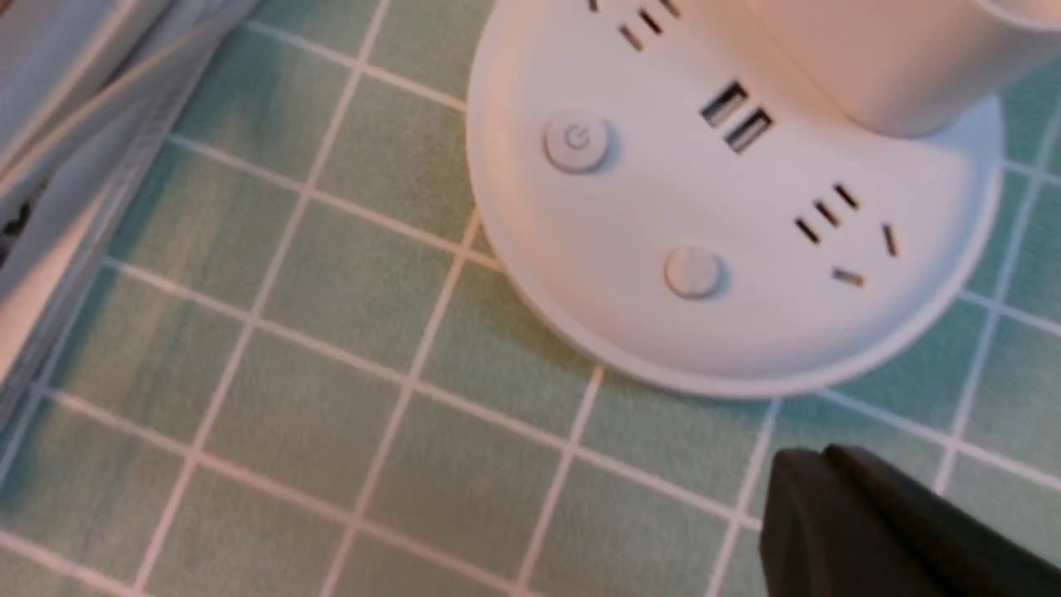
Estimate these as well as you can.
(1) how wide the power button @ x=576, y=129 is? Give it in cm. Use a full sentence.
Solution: The physical width of the power button @ x=576, y=129 comes out to 1.5 cm.
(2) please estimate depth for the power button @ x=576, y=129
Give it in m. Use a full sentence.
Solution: The power button @ x=576, y=129 lies at roughly 0.178 m from the camera.
